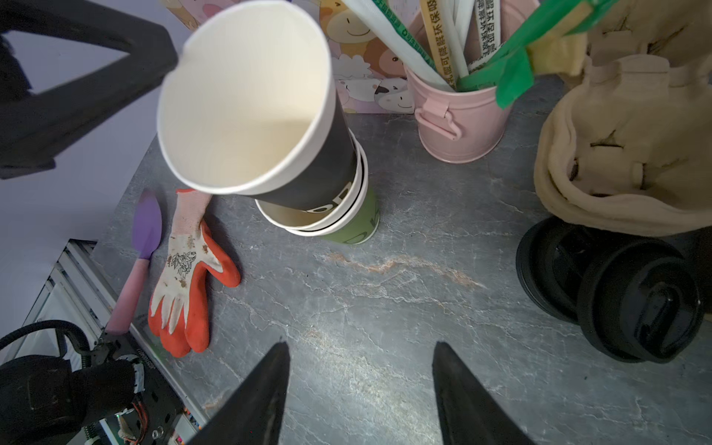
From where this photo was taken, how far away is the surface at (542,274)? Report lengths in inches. Somewhere near 8 inches.
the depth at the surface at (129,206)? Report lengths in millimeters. 459 millimeters from the camera.
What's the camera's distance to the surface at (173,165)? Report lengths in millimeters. Maybe 112 millimeters.
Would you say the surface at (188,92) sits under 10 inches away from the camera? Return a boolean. true
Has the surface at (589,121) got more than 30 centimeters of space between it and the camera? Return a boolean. false
